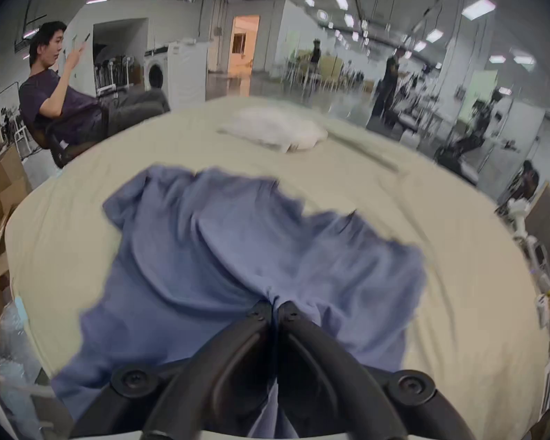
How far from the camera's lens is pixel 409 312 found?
199 mm

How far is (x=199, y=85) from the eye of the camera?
6.237 feet

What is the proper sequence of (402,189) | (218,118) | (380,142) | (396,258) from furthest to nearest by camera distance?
(380,142) > (218,118) > (402,189) > (396,258)

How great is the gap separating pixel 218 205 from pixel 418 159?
35.29 inches

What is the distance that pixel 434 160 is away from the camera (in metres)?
2.072

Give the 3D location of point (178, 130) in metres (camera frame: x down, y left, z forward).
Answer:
(-0.253, 0.274, 0.480)

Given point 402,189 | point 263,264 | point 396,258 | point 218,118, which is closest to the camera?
point 263,264

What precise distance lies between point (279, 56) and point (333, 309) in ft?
23.624

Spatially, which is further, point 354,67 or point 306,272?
point 354,67

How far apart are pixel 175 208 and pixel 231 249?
0.102 metres

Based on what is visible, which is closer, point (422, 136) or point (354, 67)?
point (422, 136)

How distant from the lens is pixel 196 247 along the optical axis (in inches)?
8.52

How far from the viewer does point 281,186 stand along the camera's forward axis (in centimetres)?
35.5

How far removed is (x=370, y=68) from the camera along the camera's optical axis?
172.45 inches

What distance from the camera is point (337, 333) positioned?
17.4 centimetres

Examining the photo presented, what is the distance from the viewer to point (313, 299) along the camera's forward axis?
200mm

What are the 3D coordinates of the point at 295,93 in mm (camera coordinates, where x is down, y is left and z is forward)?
(-2868, -455, 3842)

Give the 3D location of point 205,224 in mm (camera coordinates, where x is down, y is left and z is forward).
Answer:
(6, 88, 239)

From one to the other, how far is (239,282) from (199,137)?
16.23 inches

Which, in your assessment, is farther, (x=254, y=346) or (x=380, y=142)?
(x=380, y=142)

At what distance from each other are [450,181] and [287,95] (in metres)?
3.878

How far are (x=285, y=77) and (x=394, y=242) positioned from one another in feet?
21.030

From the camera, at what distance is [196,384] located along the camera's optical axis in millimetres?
43
